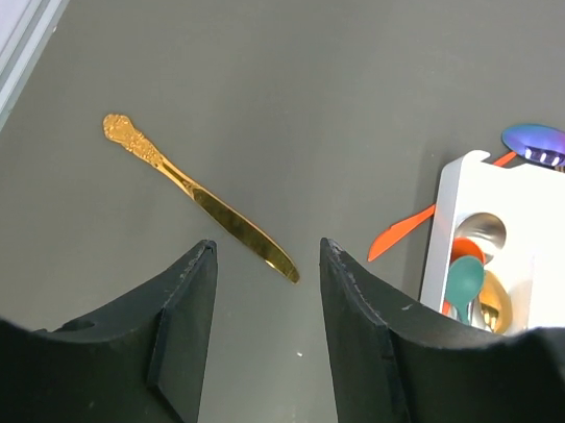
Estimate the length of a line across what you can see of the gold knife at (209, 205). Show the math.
Physical size ≈ 23.0 cm
Edges: (105, 117), (298, 280)
Size in the image = √((298 − 105)² + (280 − 117)²) = 253 px
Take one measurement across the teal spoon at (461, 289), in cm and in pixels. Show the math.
Physical size ≈ 4.6 cm
Edges: (455, 308), (472, 256)
Size in the image = √((472 − 455)² + (308 − 256)²) = 55 px
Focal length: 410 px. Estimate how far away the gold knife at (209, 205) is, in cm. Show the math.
Distance from the camera = focal length × physical size / size in the image = 410 × 23.0 / 253 = 37.3 cm
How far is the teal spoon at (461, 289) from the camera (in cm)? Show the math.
Distance from the camera = focal length × physical size / size in the image = 410 × 4.6 / 55 = 34.3 cm
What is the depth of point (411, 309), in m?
0.082
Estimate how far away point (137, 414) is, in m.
0.067
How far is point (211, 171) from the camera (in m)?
0.372
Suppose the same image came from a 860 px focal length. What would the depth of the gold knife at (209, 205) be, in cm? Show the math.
Distance from the camera = focal length × physical size / size in the image = 860 × 23.0 / 253 = 78.2 cm
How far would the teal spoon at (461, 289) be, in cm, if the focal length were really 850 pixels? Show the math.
Distance from the camera = focal length × physical size / size in the image = 850 × 4.6 / 55 = 71.1 cm
